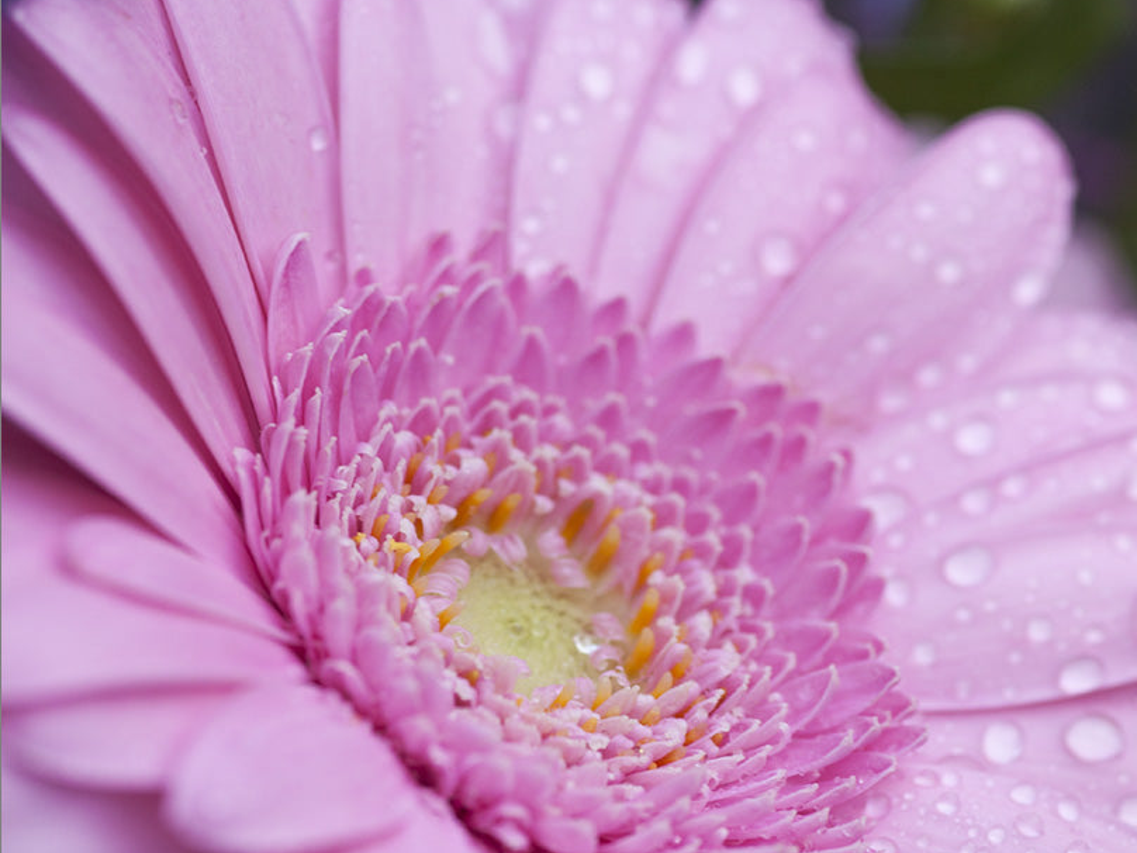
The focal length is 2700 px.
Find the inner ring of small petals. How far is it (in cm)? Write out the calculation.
Pixel: (579, 580)
Edge pixels: (297, 355), (860, 805)
Span in pixels = sqrt((860 - 297)^2 + (805 - 355)^2) = 721 px
True span ≈ 4.0 cm
Distance from the camera = focal length * true span / span in pixels = 2700 * 4.0 / 721 = 15.0 cm
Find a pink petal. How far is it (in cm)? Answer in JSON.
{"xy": [263, 110], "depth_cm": 13.4}
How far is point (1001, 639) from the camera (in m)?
0.149
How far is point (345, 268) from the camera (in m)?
0.142
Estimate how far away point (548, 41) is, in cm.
15.5
